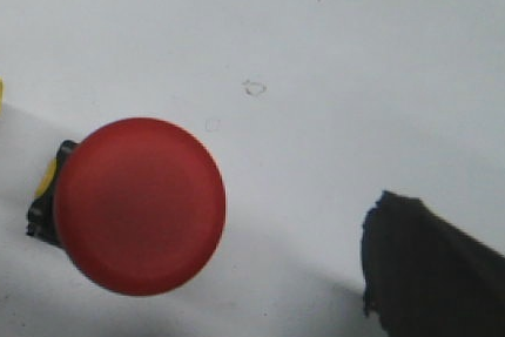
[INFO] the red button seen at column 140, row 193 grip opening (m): 0.038
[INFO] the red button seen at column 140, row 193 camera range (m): 0.126
